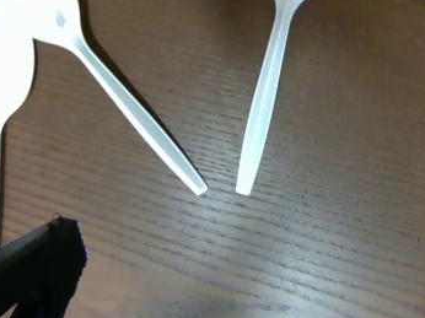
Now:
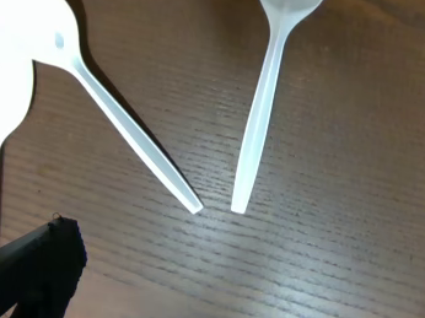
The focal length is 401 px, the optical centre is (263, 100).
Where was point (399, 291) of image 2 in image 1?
[406, 273]
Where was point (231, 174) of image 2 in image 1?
[236, 155]
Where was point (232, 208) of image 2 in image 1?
[237, 189]
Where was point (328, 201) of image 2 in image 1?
[334, 183]
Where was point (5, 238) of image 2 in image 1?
[9, 220]
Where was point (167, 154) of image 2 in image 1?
[171, 134]
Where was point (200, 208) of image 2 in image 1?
[205, 189]
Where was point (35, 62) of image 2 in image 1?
[35, 40]
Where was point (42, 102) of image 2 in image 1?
[43, 82]
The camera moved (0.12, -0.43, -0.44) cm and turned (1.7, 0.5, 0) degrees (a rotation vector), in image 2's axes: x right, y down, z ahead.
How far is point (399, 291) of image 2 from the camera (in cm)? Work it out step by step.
In image 1: (406, 273)
Lens distortion: small
Without the rotation = (406, 273) rotated by (-1.7, -0.5, 0) degrees = (404, 287)
Disparity in x = 404 - 399 = 5 px, too small to triangulate
Depth by eye ≈ 22.5 cm
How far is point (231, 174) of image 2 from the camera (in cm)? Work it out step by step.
In image 1: (236, 155)
Lens distortion: small
Without the rotation = (236, 155) rotated by (-1.7, -0.5, 0) degrees = (232, 167)
Disparity in y = 167 - 174 = -7 px, too small to triangulate
Depth by eye ≈ 22.0 cm
